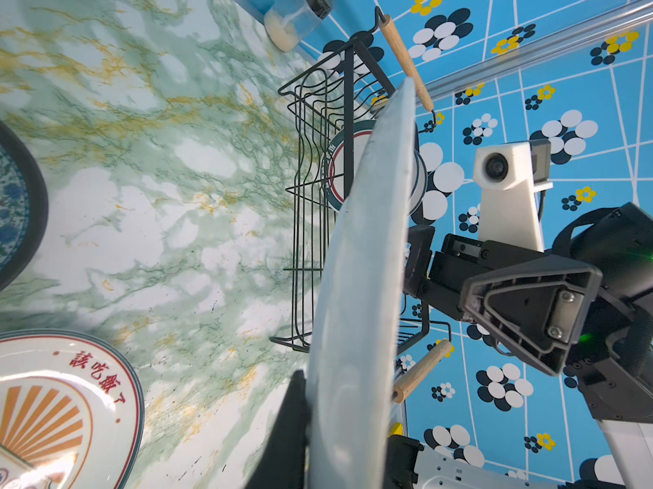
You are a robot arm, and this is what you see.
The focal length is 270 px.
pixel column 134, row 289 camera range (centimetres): 27.3
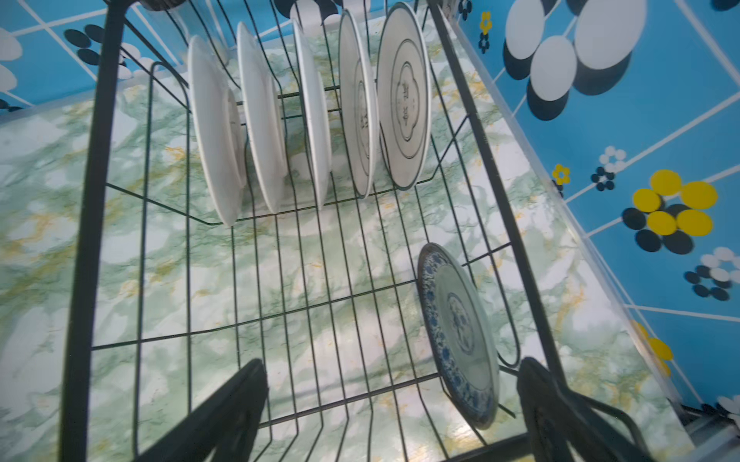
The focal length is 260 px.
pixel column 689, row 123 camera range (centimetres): 25.8
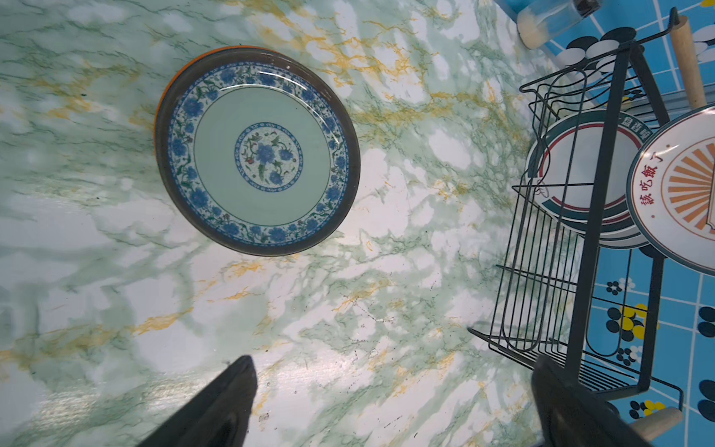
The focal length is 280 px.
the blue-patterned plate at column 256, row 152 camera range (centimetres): 23.8
